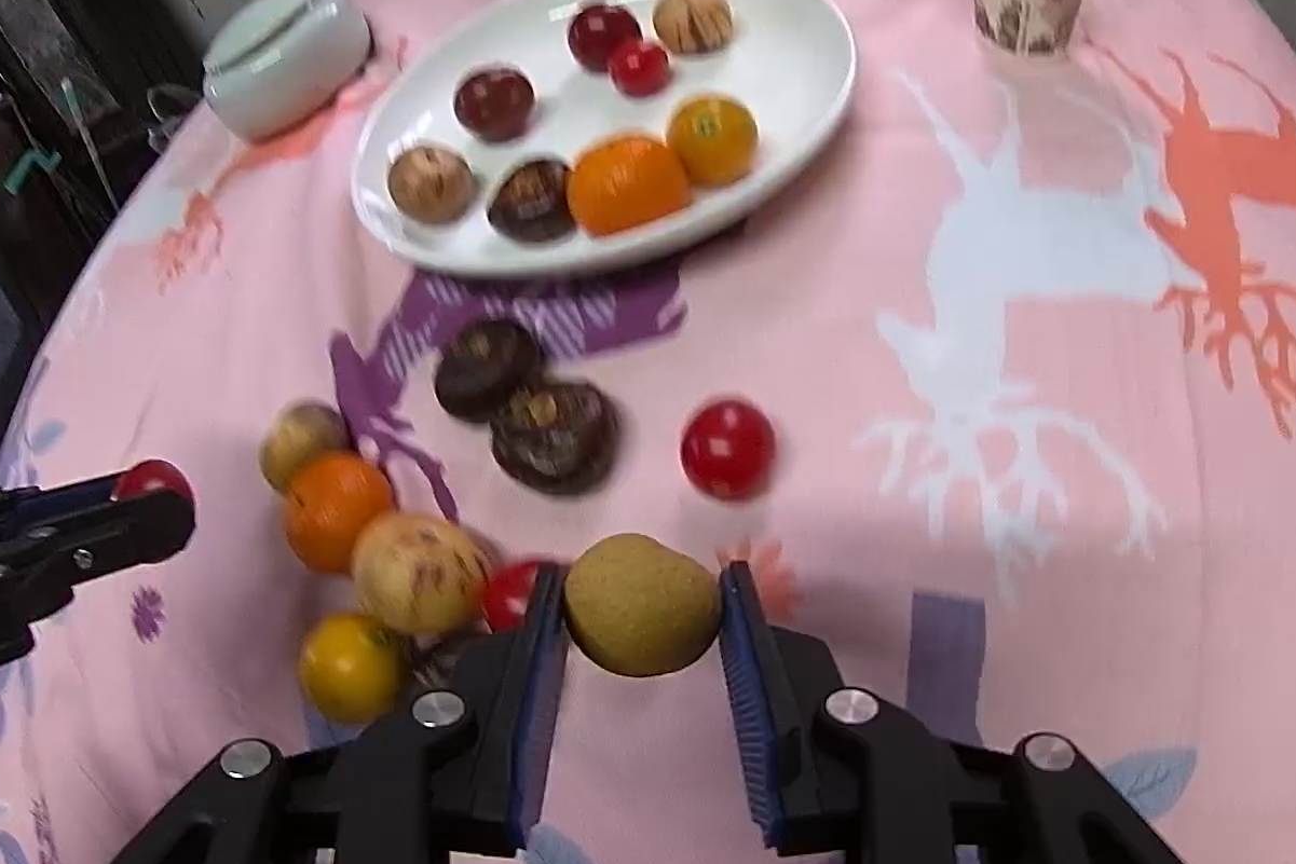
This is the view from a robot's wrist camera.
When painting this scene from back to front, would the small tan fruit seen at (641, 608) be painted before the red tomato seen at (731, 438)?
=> No.
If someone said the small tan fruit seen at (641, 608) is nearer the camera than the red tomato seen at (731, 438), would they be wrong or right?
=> Right.
